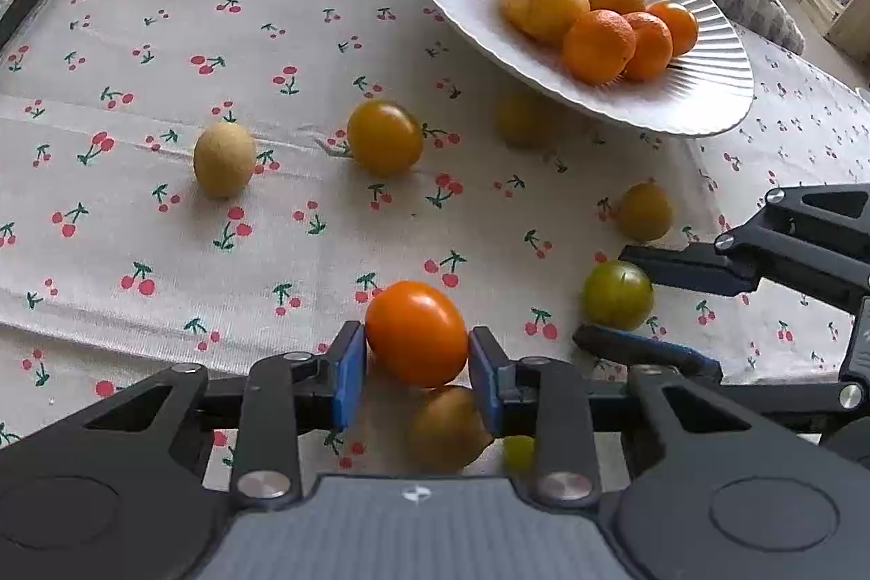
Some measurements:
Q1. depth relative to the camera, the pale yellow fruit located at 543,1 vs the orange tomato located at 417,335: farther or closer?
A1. Farther

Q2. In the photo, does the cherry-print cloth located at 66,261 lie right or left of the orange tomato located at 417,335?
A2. Left

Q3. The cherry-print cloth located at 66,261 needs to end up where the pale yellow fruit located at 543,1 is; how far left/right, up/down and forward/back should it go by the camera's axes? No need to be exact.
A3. Right by 195 millimetres, up by 124 millimetres and forward by 71 millimetres

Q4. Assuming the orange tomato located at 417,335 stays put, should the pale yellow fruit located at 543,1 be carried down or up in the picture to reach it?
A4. Down

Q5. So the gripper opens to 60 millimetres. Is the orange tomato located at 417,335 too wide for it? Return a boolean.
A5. False

